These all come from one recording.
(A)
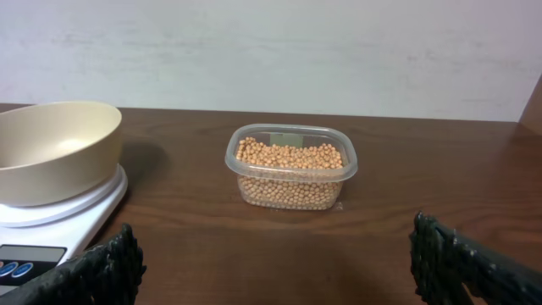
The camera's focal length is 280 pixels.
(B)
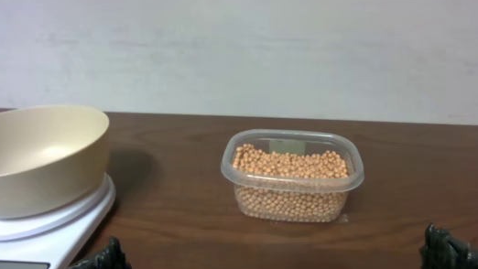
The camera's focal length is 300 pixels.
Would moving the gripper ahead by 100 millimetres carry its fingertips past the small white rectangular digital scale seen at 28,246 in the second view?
No
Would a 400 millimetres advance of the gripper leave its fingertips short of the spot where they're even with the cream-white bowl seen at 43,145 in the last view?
No
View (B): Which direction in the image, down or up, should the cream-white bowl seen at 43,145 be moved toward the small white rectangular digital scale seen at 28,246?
Down
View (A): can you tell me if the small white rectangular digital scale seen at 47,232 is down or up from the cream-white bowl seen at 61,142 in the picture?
Down
